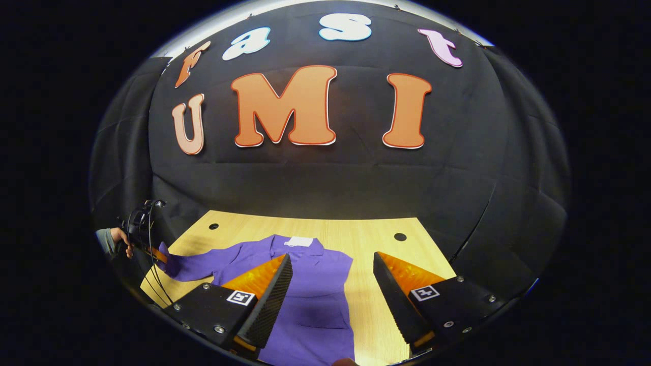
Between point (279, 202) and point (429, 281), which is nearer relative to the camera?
point (429, 281)

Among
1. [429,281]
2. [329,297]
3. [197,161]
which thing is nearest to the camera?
[429,281]

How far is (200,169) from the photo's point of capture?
0.567 meters

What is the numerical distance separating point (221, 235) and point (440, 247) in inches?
44.10

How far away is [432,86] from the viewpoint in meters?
0.350

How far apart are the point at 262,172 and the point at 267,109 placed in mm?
262

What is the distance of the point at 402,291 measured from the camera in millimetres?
75

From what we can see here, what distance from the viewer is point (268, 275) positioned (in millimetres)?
103

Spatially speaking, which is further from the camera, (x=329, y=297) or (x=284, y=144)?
(x=284, y=144)

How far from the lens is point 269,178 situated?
588mm

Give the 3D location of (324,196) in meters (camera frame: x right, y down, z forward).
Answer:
(-0.008, 0.041, 0.633)

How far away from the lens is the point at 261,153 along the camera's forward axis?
526 millimetres

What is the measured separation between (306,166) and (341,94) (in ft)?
0.961

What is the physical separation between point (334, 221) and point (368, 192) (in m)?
0.218

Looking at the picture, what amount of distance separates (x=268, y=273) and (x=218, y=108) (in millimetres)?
615

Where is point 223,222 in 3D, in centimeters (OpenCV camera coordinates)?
(-49.0, 18.6, 64.9)

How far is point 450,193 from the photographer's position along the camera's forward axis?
1.900 feet

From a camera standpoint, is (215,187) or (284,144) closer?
(284,144)

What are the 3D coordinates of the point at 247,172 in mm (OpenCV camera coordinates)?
(-302, -66, 573)

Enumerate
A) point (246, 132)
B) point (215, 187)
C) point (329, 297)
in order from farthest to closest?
point (215, 187) → point (246, 132) → point (329, 297)

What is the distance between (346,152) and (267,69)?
0.417 m

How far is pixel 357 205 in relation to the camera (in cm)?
65.4

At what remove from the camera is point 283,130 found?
0.471 m
